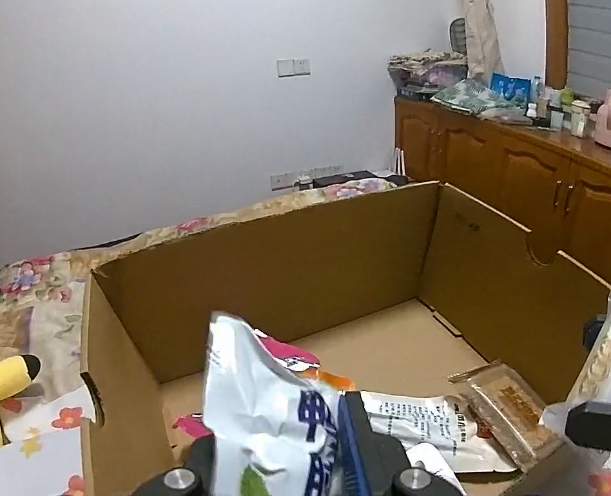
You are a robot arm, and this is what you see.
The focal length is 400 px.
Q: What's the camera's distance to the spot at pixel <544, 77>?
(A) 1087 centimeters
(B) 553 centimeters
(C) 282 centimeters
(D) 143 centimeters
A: (D) 143 centimeters
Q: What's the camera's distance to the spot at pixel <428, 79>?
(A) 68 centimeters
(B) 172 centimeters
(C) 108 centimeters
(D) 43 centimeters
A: (B) 172 centimeters
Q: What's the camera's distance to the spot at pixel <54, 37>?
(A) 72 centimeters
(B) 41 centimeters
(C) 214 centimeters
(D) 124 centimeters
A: (D) 124 centimeters
